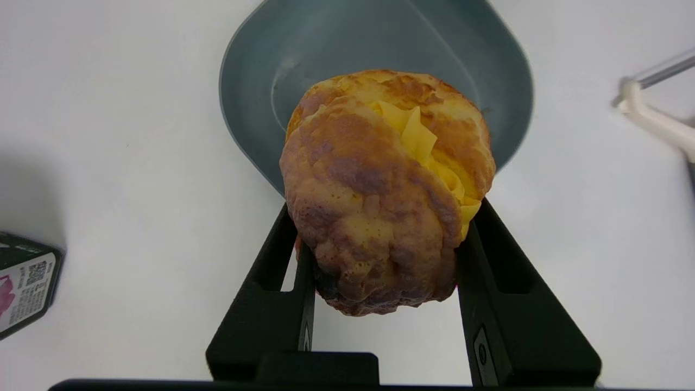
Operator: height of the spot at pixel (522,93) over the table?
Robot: 0.8 in.
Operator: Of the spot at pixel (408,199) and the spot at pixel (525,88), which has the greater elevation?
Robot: The spot at pixel (408,199).
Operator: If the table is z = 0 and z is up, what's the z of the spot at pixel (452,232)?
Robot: 4.3 in.
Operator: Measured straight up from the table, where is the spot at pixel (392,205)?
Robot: 4.3 in.
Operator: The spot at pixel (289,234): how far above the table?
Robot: 3.6 in.
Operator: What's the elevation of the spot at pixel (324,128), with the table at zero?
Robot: 4.0 in.
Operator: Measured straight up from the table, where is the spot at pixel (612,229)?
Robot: 0.0 in.
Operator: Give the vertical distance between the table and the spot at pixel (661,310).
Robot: 0.0 in.
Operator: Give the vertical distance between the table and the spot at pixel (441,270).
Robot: 4.1 in.
